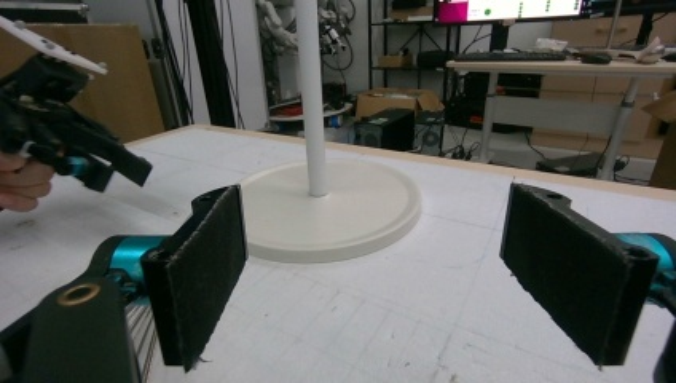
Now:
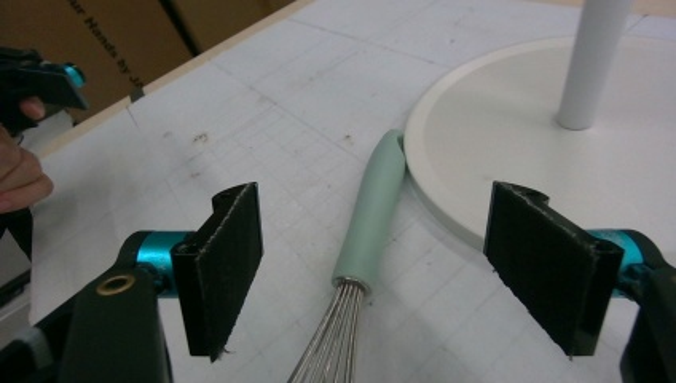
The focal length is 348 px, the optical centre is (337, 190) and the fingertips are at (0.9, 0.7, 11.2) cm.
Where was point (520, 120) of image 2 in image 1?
[291, 195]
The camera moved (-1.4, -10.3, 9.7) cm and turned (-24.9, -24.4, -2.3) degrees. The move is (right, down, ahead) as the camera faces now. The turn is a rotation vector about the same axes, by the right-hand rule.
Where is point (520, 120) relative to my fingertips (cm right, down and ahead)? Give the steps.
Match in image 1: (291, 195)
Lens distortion: small
Corrected for the turn = (291, 195) rotated by (24.9, 24.4, 2.3) degrees = (451, 30)
Shift in y = 30 - 120 = -90 px
Pixels from centre = 30 - 190 = -160 px
Depth = (focal length · move down - pixels from centre · move ahead) / shift = (348 · (-10.3) - (-160) · 9.7) / (-90) = (-3584.4 - (-1552)) / (-90) = -2032.4 / (-90) = 22.6 cm
Right of the camera = (x - centre x) · depth / focal length = (520 - 337) · 22.6 / 348 = 11.9 cm
Down from the camera = (y - centre y) · depth / focal length = (120 - 190) · 22.6 / 348 = -4.5 cm
From the fingertips = (right, down, depth) - fingertips = (11.9, -4.5, 22.6) - (0.9, 0.7, 11.2) = (11.0, -5.2, 11.4) cm
Between the fingers? no
